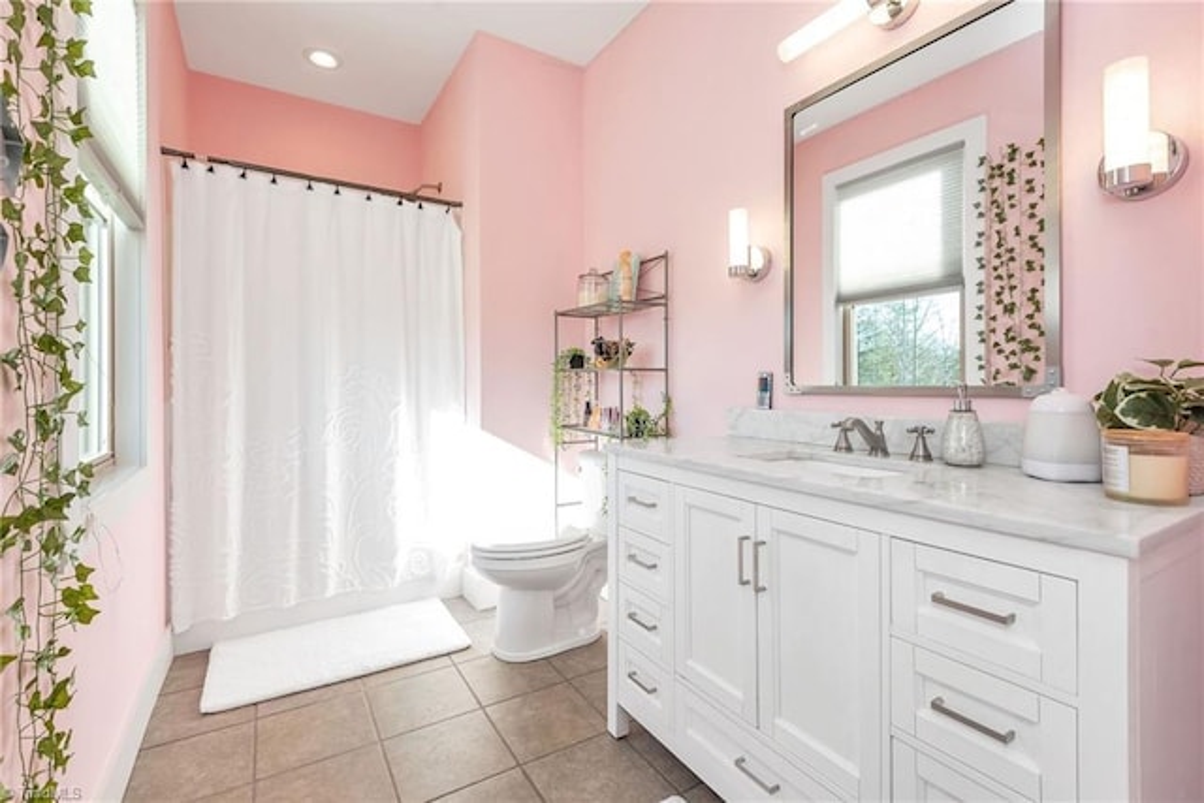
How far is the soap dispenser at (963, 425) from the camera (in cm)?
133.2
